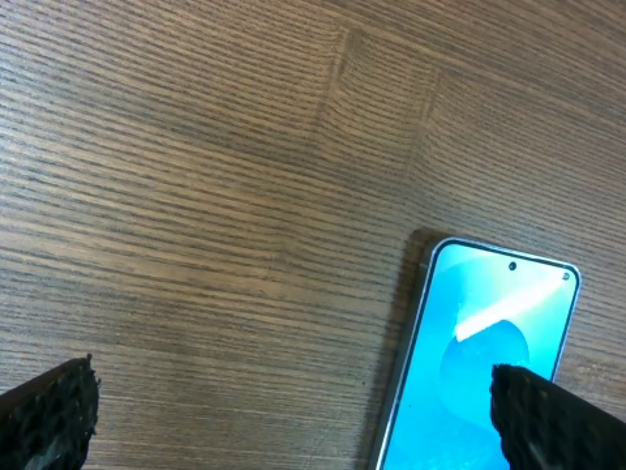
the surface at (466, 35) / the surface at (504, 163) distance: 0.050 meters
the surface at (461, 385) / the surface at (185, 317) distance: 0.105 meters
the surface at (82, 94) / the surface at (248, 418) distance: 0.116 meters
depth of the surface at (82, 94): 0.119 meters
